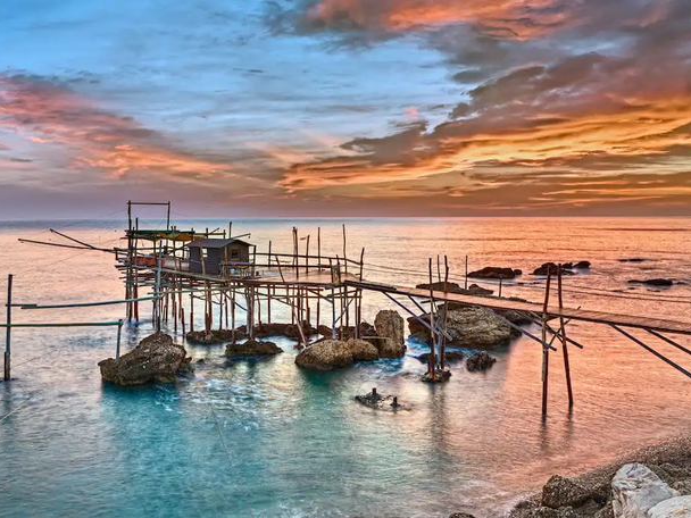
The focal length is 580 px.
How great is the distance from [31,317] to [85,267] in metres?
40.8

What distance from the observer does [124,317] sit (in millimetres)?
38618

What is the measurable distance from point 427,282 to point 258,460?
42253mm

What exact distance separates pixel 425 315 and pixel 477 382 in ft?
24.2

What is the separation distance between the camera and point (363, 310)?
135ft

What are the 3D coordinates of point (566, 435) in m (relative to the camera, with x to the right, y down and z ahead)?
(6.63, 5.32, 17.65)

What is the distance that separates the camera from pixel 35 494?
13955 millimetres

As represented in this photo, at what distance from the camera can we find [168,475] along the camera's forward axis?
15.2 meters

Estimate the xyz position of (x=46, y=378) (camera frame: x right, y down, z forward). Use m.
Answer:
(-12.33, 4.94, 23.38)

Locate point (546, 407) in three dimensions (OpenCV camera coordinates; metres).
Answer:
(6.69, 4.96, 19.59)

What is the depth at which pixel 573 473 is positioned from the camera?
15.1 metres

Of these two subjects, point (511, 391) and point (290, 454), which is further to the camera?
point (511, 391)

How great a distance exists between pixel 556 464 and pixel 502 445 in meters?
1.65

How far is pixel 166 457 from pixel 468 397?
10948mm

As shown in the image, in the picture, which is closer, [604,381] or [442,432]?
[442,432]

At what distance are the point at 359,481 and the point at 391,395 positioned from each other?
258 inches

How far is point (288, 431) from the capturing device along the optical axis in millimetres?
18099

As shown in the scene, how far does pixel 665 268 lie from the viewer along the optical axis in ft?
236

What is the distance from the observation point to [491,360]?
85.0 ft

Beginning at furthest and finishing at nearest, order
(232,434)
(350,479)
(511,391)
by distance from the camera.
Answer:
(511,391)
(232,434)
(350,479)

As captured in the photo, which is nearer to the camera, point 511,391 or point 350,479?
point 350,479

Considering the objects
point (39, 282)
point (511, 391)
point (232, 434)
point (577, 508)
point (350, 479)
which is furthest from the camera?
point (39, 282)

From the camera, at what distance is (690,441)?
1679 centimetres
